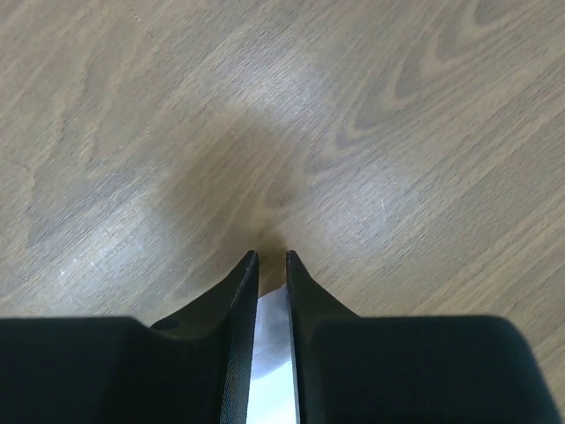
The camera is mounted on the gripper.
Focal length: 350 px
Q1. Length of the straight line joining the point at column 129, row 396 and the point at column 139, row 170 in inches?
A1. Estimated: 4.7 in.

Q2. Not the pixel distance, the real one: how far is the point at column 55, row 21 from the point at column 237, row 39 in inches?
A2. Approximately 2.6 in.

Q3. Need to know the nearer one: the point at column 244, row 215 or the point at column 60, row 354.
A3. Looks like the point at column 60, row 354.

